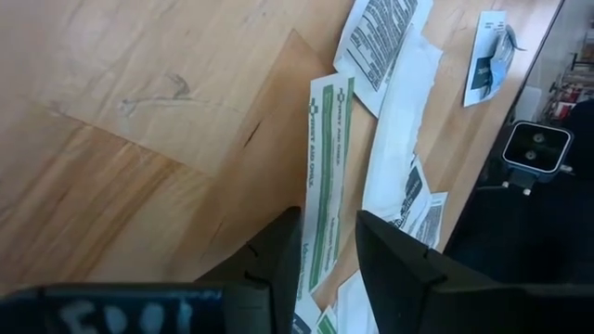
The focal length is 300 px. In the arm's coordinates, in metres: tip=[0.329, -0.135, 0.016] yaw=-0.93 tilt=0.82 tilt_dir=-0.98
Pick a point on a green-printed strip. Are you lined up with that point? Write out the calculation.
Green-printed strip: pixel (329, 89)
Where the gripper would land if lowered vertically: (310, 215)
Offset right in the picture ≈ 0.008 m
Offset up in the picture ≈ 0.046 m
Picture right, in the arm's axes = (cos(yaw), sin(yaw)) = (cos(-0.93), sin(-0.93)) = (0.598, -0.802)
Picture up, in the arm's axes = (-sin(yaw), cos(yaw)) = (0.802, 0.598)
Move = offset right × picture right + offset up × picture up = 0.008 × (0.598, -0.802) + 0.046 × (0.802, 0.598) = (0.042, 0.021) m
Goal = tip + move = (0.329, -0.135) + (0.042, 0.021) = (0.371, -0.114) m
Length of the move = √(0.042² + 0.021²) = 0.047 m
Lined up (within 0.02 m)? 0.047 ≥ 0.02, so no
